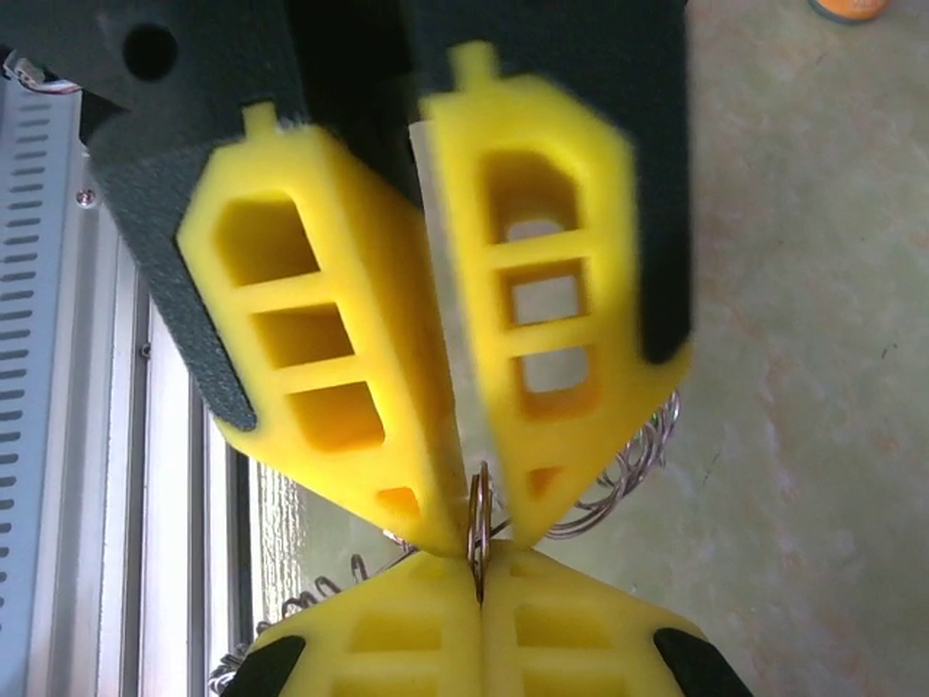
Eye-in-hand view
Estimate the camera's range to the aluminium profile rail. Approx. 0.267m.
